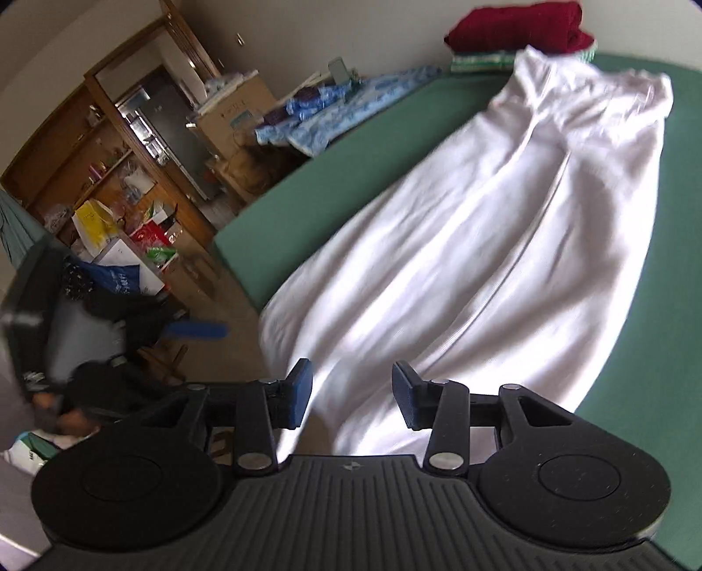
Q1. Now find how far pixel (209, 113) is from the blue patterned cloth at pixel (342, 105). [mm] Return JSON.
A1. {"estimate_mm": 666}

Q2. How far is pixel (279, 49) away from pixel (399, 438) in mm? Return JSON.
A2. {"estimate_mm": 1603}

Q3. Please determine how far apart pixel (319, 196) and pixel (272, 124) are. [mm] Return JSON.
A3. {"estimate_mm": 755}

